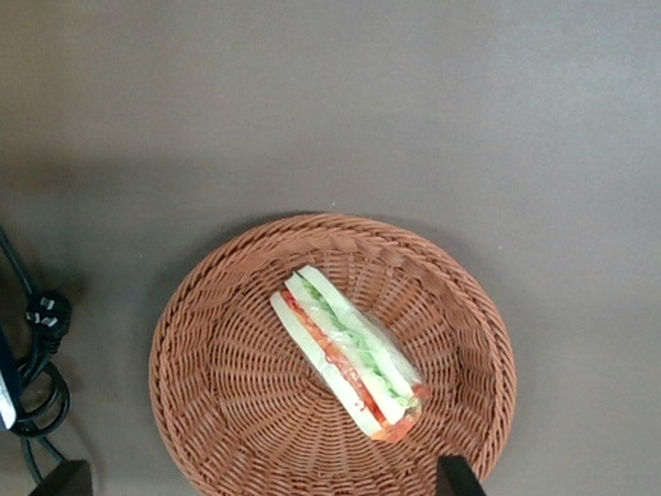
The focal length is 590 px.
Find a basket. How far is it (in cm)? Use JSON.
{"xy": [217, 399], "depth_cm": 52.3}
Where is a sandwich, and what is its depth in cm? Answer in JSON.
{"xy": [347, 349], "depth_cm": 41.5}
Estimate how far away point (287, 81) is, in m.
0.461
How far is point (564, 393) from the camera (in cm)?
52.2
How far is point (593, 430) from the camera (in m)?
0.531
